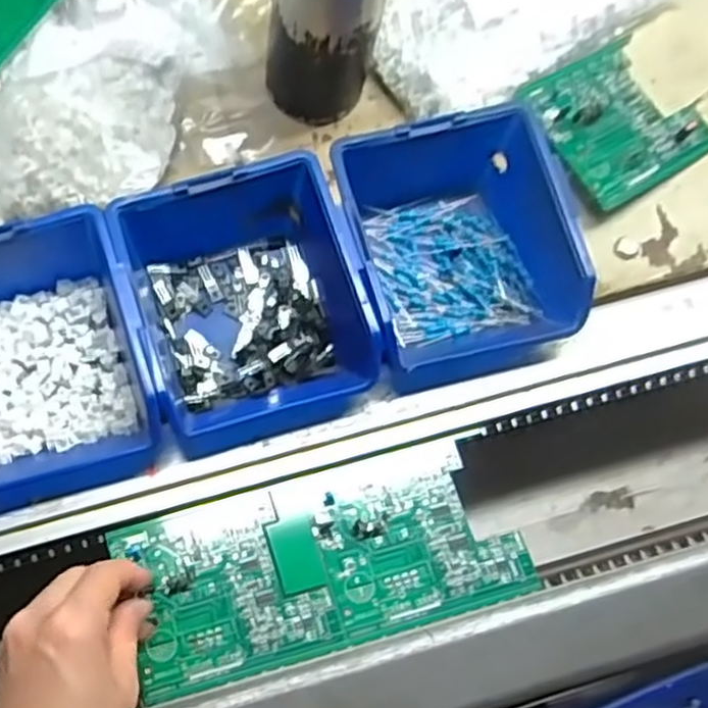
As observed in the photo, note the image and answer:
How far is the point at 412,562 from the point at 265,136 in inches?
11.09

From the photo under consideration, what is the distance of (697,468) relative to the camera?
57.4cm

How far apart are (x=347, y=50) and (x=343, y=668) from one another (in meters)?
0.338

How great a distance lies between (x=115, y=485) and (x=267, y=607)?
107 mm

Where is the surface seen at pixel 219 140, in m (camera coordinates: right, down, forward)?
(-0.087, -0.130, 0.499)

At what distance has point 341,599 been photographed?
0.398 metres

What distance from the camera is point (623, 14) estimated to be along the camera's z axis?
22.35 inches

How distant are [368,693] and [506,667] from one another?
73 mm

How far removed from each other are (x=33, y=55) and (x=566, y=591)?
438mm

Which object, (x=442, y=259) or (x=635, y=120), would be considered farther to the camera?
(x=635, y=120)

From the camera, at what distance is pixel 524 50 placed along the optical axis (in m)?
0.528

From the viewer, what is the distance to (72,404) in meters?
0.420

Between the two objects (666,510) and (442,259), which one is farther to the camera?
(666,510)

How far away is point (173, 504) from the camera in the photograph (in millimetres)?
407

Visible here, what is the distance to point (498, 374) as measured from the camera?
1.503ft

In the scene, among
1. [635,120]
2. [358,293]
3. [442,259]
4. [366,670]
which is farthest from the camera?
[635,120]

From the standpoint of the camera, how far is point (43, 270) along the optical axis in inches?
17.23

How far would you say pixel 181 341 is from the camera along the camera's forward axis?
17.65 inches

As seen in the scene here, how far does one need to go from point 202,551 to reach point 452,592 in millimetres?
138

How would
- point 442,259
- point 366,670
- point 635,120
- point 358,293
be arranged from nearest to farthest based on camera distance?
point 366,670
point 358,293
point 442,259
point 635,120

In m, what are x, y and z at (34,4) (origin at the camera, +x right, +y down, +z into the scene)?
(-0.195, -0.207, 0.477)

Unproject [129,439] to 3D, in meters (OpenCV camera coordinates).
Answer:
(-0.126, 0.048, 0.412)

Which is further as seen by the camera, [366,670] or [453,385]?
[453,385]
